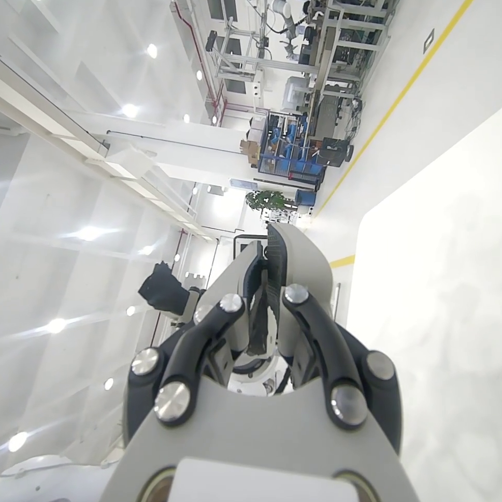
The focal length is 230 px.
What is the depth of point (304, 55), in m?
3.863
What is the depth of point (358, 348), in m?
0.074
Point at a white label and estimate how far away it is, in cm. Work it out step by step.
Position in the image: (212, 495)
Edge pixels: (170, 494), (356, 494)
Span in the image = 356 - 170 = 186 px
Physical span ≈ 3.8 cm
Distance from the camera = focal length × physical span / span in the image = 230 × 3.8 / 186 = 4.7 cm
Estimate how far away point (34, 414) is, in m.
4.412
